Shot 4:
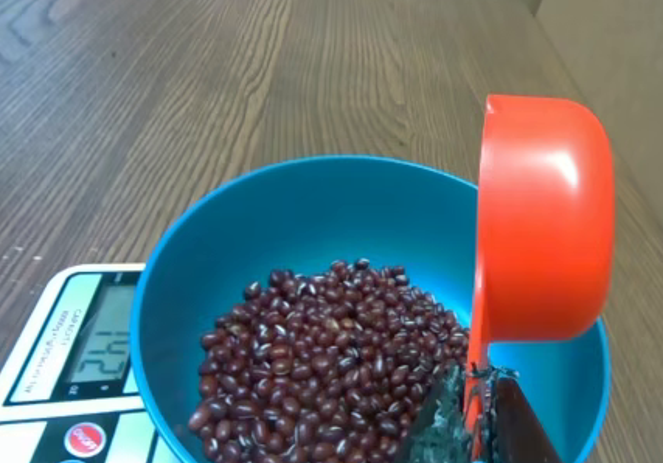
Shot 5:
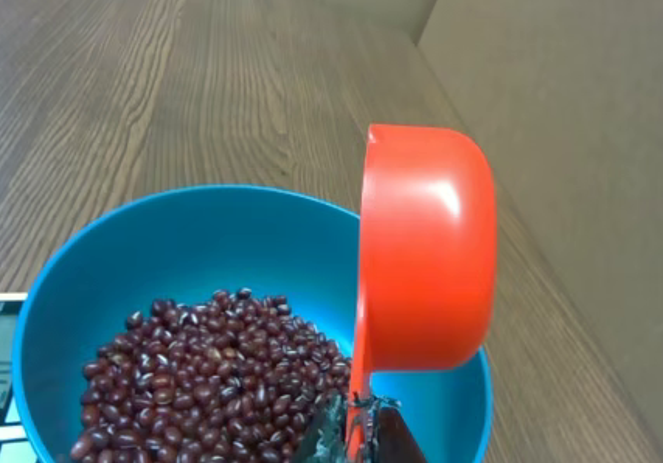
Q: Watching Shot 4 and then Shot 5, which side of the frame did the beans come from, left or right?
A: right
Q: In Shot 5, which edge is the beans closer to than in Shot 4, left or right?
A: left
